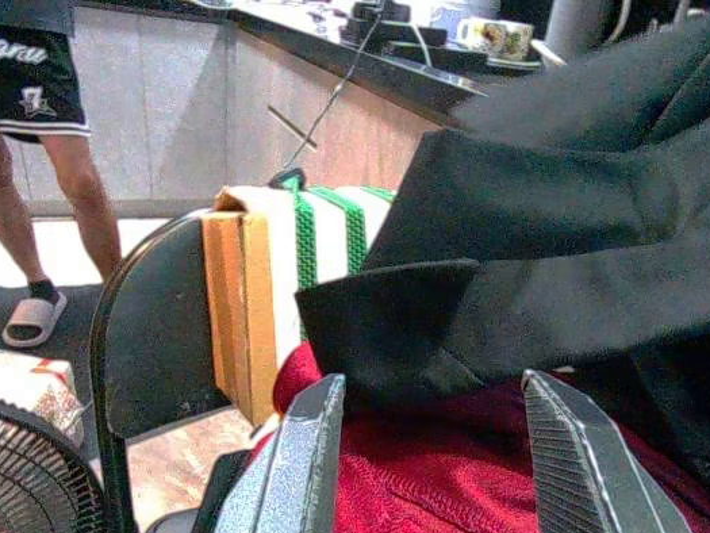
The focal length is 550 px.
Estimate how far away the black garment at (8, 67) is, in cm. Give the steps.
Real span ≈ 20.3 cm
Endpoints: (1, 131), (13, 29)
Apparent span = √((13 − 1)² + (131 − 29)²) = 103 px
Depth = focal length × real span / apparent span = 550 × 20.3 / 103 = 108.4 cm
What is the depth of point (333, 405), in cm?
9.6
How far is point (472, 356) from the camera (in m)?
0.162
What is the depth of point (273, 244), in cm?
37.7
